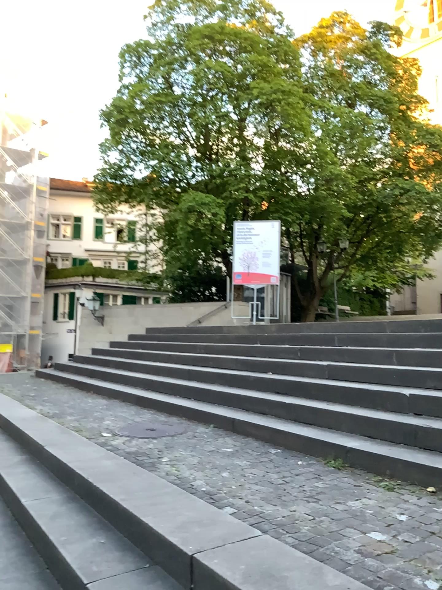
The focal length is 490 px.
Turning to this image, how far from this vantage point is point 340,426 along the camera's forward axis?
11.7ft

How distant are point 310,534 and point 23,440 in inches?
121

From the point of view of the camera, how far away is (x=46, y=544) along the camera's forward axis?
245cm

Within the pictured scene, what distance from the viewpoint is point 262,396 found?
4.79 meters

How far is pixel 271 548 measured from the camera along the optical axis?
74.4 inches

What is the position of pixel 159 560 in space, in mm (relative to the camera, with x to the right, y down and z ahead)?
(-250, 1109, 2006)

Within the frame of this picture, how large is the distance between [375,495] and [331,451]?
2.56ft

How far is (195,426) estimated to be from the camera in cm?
446

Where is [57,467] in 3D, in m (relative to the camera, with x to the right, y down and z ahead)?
(-1.17, 1.29, 3.52)

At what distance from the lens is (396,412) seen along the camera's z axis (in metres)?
3.54

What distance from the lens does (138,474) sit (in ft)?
9.39

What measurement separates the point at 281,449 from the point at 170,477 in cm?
102

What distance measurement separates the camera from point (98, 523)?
8.30ft

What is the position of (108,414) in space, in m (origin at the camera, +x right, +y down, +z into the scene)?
(-1.11, 1.25, 4.87)

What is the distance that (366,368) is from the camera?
173 inches
